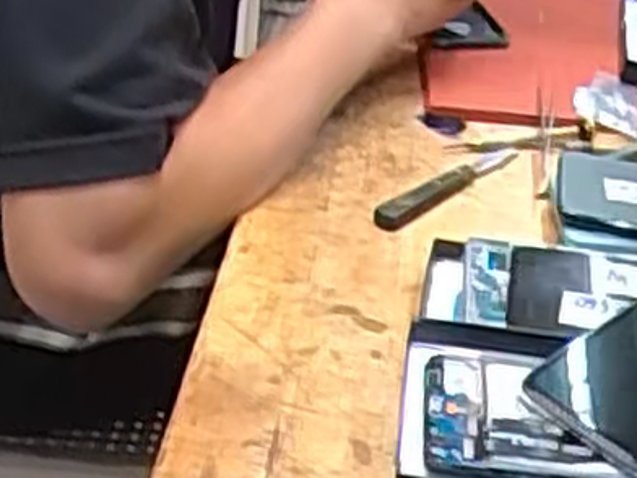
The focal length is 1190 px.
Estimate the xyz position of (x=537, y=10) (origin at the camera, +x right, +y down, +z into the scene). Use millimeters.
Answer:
(167, -175, 893)

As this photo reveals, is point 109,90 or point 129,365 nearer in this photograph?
point 109,90

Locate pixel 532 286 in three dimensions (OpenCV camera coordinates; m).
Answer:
(0.104, 0.023, 0.573)

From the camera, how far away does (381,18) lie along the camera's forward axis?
28.29 inches

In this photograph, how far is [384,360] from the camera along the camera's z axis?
56.9 centimetres

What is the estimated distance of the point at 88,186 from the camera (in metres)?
0.574

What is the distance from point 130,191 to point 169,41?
0.283 feet

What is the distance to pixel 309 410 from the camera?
21.08 inches

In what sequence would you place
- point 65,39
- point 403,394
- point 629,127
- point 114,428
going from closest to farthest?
point 403,394
point 65,39
point 629,127
point 114,428

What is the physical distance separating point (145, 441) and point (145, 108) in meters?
0.381

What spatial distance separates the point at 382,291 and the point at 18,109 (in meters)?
0.200

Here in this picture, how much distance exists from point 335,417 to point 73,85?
19.9cm

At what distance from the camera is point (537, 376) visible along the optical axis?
1.617 feet

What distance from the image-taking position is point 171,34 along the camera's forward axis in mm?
613

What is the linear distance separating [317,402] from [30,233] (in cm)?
17.2

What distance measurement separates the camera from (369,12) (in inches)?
27.93

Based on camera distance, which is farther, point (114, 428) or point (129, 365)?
point (114, 428)

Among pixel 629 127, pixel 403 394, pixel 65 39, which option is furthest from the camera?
pixel 629 127

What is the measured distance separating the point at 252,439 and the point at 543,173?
280 mm

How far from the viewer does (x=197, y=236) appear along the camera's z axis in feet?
2.072

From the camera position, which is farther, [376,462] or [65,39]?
[65,39]

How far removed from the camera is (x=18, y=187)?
599mm

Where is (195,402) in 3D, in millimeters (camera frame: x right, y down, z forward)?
(-53, 71, 533)
